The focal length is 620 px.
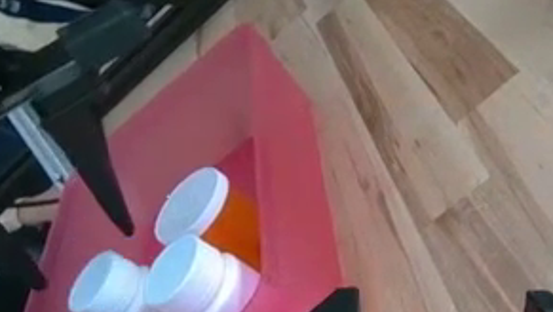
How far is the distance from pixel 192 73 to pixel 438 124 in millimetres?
190

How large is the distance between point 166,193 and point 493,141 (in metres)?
0.29

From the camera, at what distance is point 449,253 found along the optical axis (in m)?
0.27

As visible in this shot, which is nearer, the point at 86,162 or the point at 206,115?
the point at 86,162

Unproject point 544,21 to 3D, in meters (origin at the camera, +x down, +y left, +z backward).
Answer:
(-0.074, -0.146, -0.321)

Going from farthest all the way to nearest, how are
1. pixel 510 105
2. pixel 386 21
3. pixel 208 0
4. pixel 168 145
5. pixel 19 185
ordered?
pixel 19 185
pixel 208 0
pixel 168 145
pixel 386 21
pixel 510 105

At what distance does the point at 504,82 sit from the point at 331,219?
0.12m

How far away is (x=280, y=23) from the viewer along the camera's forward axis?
1.935ft

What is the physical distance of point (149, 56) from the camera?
0.79 meters

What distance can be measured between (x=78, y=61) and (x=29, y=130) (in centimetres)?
50.2

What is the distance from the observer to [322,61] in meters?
0.48

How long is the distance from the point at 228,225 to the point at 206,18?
0.50 meters

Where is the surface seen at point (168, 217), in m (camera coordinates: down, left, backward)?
(0.032, 0.054, -0.330)

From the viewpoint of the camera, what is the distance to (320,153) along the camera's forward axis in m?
0.40

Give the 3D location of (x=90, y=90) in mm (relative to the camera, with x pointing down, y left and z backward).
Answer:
(-29, 83, -305)

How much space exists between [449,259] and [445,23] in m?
0.18

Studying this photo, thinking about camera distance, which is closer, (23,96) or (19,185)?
(23,96)

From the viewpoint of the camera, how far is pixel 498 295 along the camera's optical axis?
23.8cm

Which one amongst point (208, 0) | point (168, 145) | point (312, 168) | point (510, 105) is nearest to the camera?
point (510, 105)

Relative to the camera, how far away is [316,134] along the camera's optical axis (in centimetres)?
42.1

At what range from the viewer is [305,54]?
20.07 inches

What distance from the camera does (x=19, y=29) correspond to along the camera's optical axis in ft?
5.21
